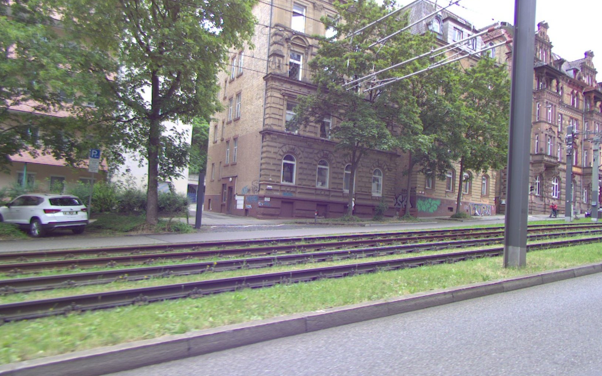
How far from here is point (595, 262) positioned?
7.95m

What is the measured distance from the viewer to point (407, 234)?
497 inches

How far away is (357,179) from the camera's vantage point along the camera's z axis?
29.6m

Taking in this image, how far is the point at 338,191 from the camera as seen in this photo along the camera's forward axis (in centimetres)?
2850

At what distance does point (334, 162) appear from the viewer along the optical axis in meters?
28.4

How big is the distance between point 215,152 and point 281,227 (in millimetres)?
19028

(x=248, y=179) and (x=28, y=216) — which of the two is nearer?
(x=28, y=216)

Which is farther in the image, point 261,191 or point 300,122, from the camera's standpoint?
point 300,122

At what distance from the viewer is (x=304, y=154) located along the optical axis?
1055 inches

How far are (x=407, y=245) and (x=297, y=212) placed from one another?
54.6 ft

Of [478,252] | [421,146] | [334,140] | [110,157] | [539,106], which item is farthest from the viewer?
[539,106]

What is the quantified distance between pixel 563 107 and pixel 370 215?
131 ft

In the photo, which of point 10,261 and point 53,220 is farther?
point 53,220

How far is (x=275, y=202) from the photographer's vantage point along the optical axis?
25.4m

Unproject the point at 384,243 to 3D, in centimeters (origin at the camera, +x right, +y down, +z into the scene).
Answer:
(254, 162, 1127)

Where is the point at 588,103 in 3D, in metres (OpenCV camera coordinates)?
(38.59, -10.97, 50.69)

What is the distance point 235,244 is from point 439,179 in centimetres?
2922

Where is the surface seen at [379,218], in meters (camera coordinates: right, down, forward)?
(4.99, 1.89, 23.52)

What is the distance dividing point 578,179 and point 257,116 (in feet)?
155

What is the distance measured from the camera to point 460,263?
7.75 meters

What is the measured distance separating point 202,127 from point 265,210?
89.1 ft

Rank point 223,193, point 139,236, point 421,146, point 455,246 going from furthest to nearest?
point 223,193, point 421,146, point 139,236, point 455,246

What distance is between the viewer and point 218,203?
32.2 meters
